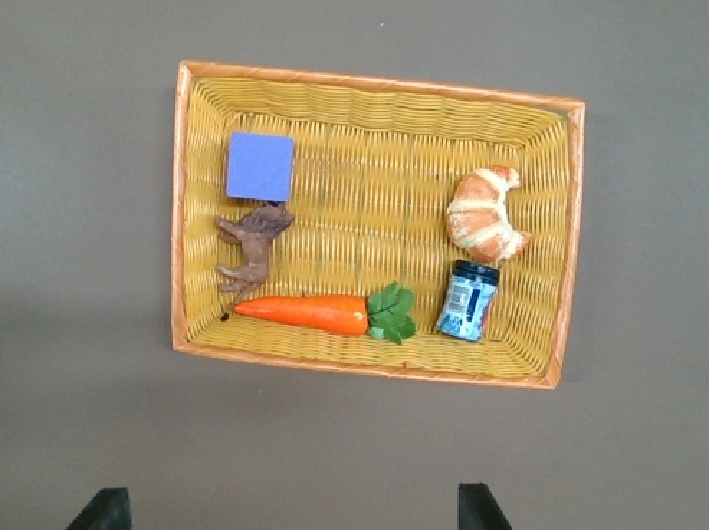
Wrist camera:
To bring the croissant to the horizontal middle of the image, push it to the left.
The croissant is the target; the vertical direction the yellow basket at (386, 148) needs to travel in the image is down.
